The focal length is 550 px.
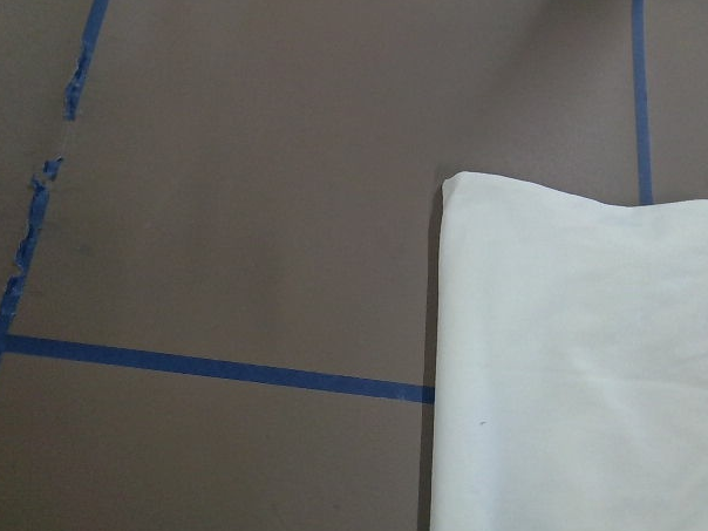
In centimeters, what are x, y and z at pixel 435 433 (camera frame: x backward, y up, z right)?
(-31.6, -9.8, 4.7)

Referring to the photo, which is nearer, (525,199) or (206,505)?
(206,505)

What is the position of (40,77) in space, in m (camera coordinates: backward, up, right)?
(-0.355, 0.121, -0.203)

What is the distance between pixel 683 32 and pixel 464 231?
0.863 ft

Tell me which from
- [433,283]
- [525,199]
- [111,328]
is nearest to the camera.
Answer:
[111,328]

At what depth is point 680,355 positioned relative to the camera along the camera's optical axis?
1.147ft

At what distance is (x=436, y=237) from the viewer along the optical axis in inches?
13.99

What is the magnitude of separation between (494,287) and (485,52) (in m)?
0.181

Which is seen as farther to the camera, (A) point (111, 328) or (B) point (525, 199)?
(B) point (525, 199)

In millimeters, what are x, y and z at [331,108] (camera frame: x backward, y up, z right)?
(-374, 107, -16)

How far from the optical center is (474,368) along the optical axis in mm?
327

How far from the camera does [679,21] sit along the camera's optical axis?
1.425ft

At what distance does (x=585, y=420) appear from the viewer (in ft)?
1.077

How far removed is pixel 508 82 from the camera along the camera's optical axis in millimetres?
397

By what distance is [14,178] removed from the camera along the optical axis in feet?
1.097

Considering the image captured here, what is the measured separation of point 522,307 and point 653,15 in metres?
0.277

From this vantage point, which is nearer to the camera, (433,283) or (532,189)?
(433,283)

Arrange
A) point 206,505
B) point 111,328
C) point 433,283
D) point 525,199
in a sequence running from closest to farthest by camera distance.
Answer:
point 206,505, point 111,328, point 433,283, point 525,199

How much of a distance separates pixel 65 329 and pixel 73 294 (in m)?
0.021

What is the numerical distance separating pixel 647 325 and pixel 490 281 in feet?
0.356

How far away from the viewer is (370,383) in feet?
1.058

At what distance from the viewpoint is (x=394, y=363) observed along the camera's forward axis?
328 millimetres

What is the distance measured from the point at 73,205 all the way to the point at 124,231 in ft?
0.116
